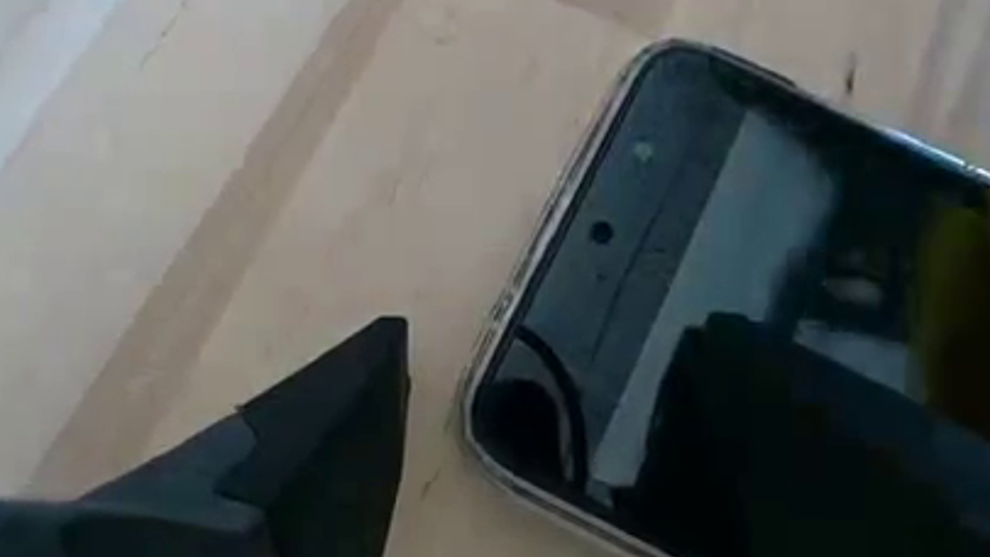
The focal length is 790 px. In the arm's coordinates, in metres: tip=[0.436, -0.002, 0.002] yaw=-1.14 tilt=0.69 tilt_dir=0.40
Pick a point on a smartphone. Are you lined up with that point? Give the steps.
Smartphone: at (719, 306)
Where the gripper would land if lowered vertically: (554, 365)
Gap right in the image ≈ 0.022 m
Gap up in the image ≈ 0.007 m
Image right, in the arm's axes = (cos(yaw), sin(yaw)) = (cos(-1.14), sin(-1.14)) = (0.418, -0.909)
Image up, in the arm's axes = (-sin(yaw), cos(yaw)) = (0.909, 0.418)
Move = gap right × image right + gap up × image up = 0.022 × (0.418, -0.909) + 0.007 × (0.909, 0.418) = (0.016, -0.017) m
New position = tip + move = (0.436, -0.002) + (0.016, -0.017) = (0.452, -0.019) m
Distance to move = √(0.016² + (-0.017)²) = 0.023 m
Lined up (within 0.02 m)? 0.023 ≥ 0.02, so no
